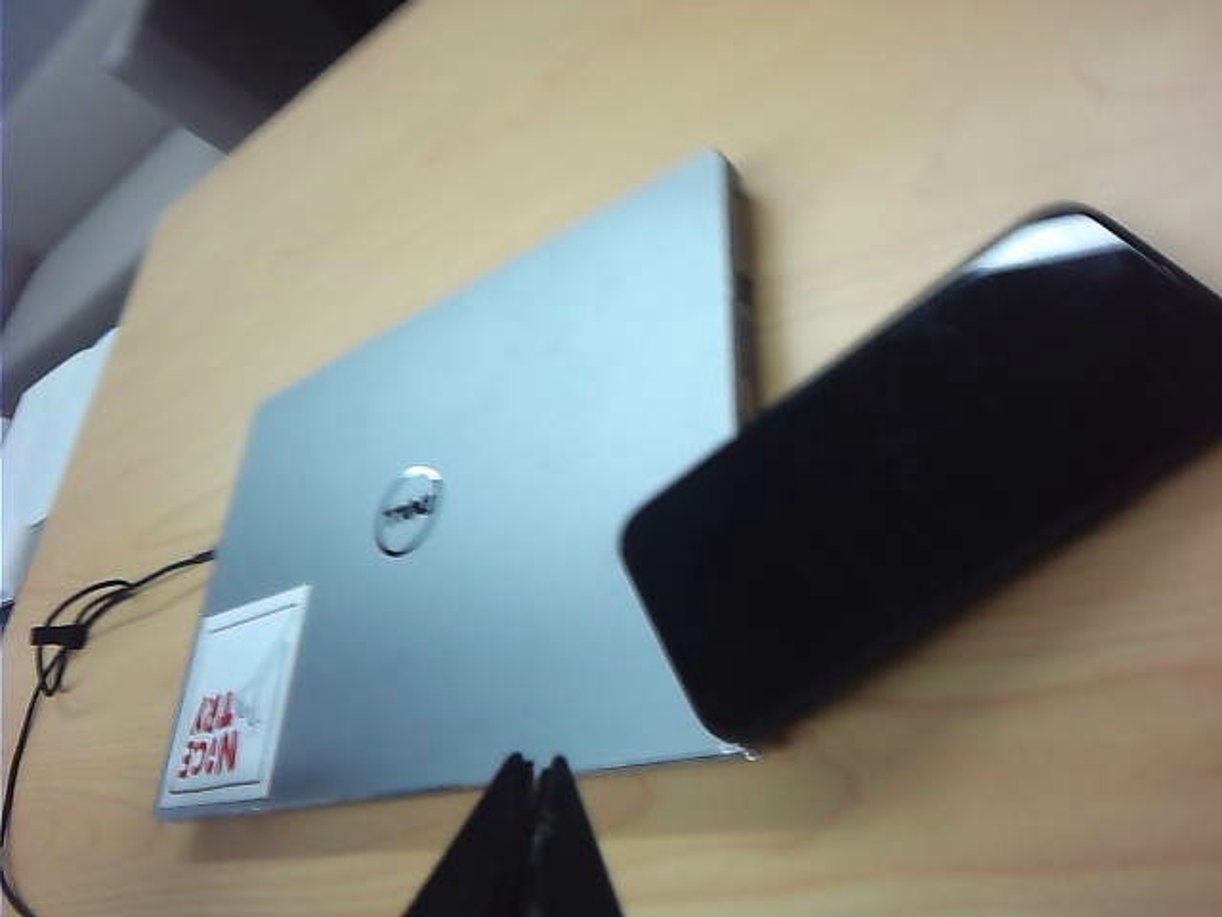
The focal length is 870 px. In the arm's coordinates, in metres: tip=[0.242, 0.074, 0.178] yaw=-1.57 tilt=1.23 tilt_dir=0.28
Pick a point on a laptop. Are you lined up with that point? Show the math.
Laptop: at (422, 616)
Going straight down, the gripper lands: below the image
Error right in the image ≈ -0.187 m
Error up in the image ≈ 0.109 m
Image right, in the arm's axes = (cos(yaw), sin(yaw)) = (cos(-1.57), sin(-1.57)) = (0.001, -1.000)
Image up, in the arm's axes = (-sin(yaw), cos(yaw)) = (1.000, 0.001)
Move = error right × image right + error up × image up = -0.187 × (0.001, -1.000) + 0.109 × (1.000, 0.001) = (0.109, 0.187) m
Goal = tip + move = (0.242, 0.074) + (0.109, 0.187) = (0.351, 0.261) m
Distance to move = √(0.109² + 0.187²) = 0.216 m
Lined up (within 0.02 m)? 0.216 ≥ 0.02, so no
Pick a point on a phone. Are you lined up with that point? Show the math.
Phone: at (1051, 381)
Going straight down, the gripper lands: below the image
Error right in the image ≈ 0.045 m
Error up in the image ≈ 0.119 m
Image right, in the arm's axes = (cos(yaw), sin(yaw)) = (cos(-1.57), sin(-1.57)) = (0.001, -1.000)
Image up, in the arm's axes = (-sin(yaw), cos(yaw)) = (1.000, 0.001)
Move = error right × image right + error up × image up = 0.045 × (0.001, -1.000) + 0.119 × (1.000, 0.001) = (0.119, -0.045) m
Goal = tip + move = (0.242, 0.074) + (0.119, -0.045) = (0.361, 0.029) m
Distance to move = √(0.119² + (-0.045)²) = 0.127 m
Lined up (within 0.02 m)? 0.127 ≥ 0.02, so no
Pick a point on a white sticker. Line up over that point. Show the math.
White sticker: at (226, 734)
Going straight down, the gripper lands: below the image
Error right in the image ≈ -0.314 m
Error up in the image ≈ 0.084 m
Image right, in the arm's axes = (cos(yaw), sin(yaw)) = (cos(-1.57), sin(-1.57)) = (0.001, -1.000)
Image up, in the arm's axes = (-sin(yaw), cos(yaw)) = (1.000, 0.001)
Move = error right × image right + error up × image up = -0.314 × (0.001, -1.000) + 0.084 × (1.000, 0.001) = (0.084, 0.314) m
Goal = tip + move = (0.242, 0.074) + (0.084, 0.314) = (0.326, 0.388) m
Distance to move = √(0.084² + 0.314²) = 0.325 m
Already lined up (within 0.02 m)? 0.325 ≥ 0.02, so no
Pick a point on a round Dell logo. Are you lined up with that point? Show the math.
Round Dell logo: at (409, 507)
Going straight down, the gripper lands: below the image
Error right in the image ≈ -0.204 m
Error up in the image ≈ 0.161 m
Image right, in the arm's axes = (cos(yaw), sin(yaw)) = (cos(-1.57), sin(-1.57)) = (0.001, -1.000)
Image up, in the arm's axes = (-sin(yaw), cos(yaw)) = (1.000, 0.001)
Move = error right × image right + error up × image up = -0.204 × (0.001, -1.000) + 0.161 × (1.000, 0.001) = (0.161, 0.204) m
Goal = tip + move = (0.242, 0.074) + (0.161, 0.204) = (0.403, 0.278) m
Distance to move = √(0.161² + 0.204²) = 0.260 m
Lined up (within 0.02 m)? 0.260 ≥ 0.02, so no
